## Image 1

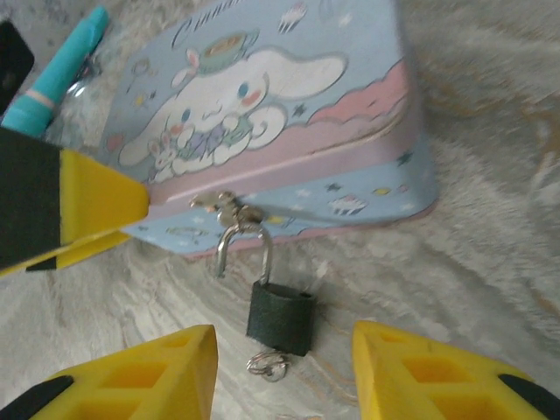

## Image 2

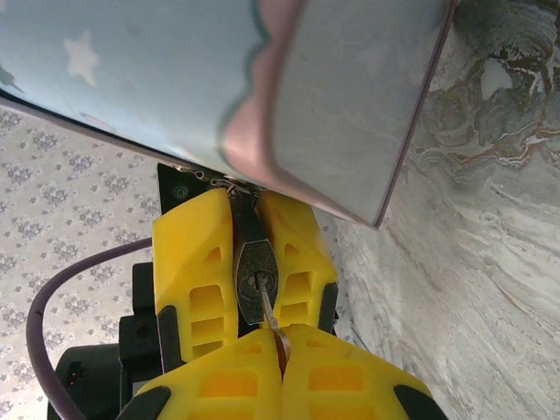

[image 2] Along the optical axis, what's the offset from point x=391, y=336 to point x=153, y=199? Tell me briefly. Measured from the camera, point x=153, y=199 sits behind point x=391, y=336 by 11.6 inches.
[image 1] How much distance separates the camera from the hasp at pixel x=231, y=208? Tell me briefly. The z-distance from the camera to the hasp at pixel x=231, y=208 is 5.9 inches.
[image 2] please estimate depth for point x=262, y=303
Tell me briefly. In camera coordinates, point x=262, y=303 has a depth of 4.3 inches.
